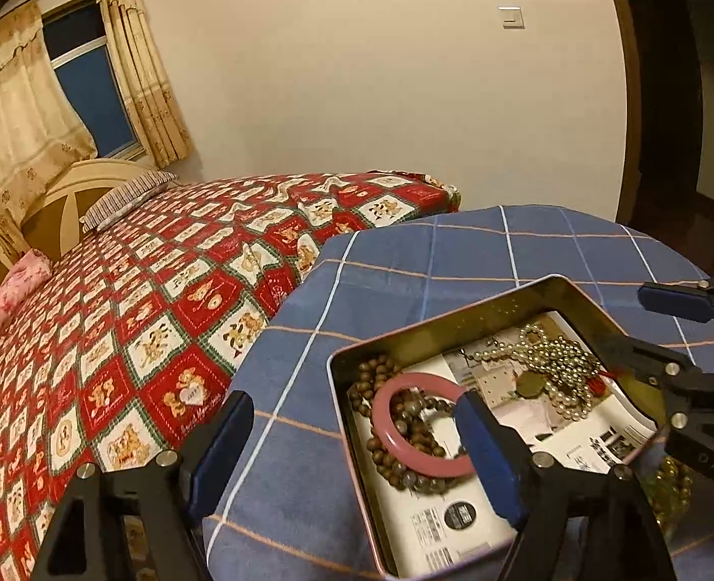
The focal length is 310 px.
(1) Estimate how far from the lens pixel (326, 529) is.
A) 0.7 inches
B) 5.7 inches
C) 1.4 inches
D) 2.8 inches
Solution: B) 5.7 inches
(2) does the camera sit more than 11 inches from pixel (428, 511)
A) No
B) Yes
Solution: A) No
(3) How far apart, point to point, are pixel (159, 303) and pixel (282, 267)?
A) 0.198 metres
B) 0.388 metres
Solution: A) 0.198 metres
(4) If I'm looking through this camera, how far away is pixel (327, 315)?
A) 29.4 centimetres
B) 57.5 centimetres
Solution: A) 29.4 centimetres
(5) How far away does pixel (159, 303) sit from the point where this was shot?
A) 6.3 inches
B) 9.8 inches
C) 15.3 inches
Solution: C) 15.3 inches
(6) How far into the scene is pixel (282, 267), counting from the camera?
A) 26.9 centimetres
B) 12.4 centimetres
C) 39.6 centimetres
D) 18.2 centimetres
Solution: C) 39.6 centimetres
